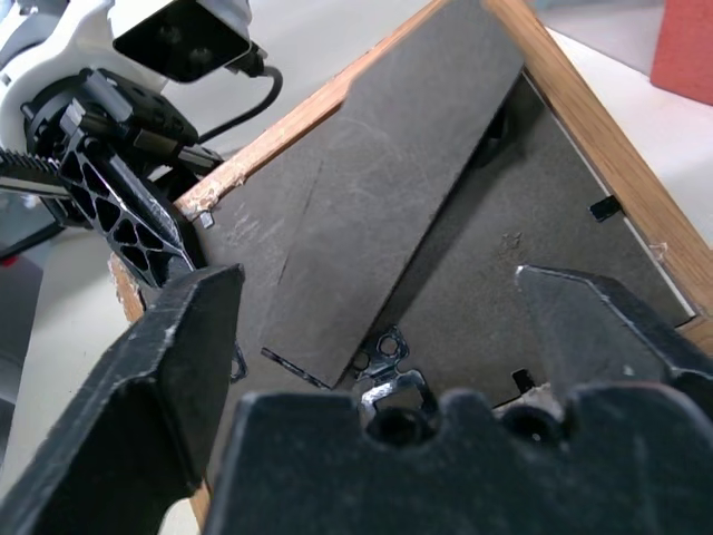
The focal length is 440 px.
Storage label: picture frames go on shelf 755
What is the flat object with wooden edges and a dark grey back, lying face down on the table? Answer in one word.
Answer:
Frame
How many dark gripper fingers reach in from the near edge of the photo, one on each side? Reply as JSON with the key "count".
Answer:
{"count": 2}
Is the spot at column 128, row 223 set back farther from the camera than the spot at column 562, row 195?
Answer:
Yes
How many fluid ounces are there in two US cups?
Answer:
There are 16 US fluid ounces in two US cups.
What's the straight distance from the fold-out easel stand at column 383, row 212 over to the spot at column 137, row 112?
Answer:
97 millimetres
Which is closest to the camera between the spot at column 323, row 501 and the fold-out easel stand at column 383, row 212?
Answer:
The spot at column 323, row 501
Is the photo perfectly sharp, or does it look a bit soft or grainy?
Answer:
The photo looks a bit soft and grainy.
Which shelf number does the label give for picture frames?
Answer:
Shelf 755
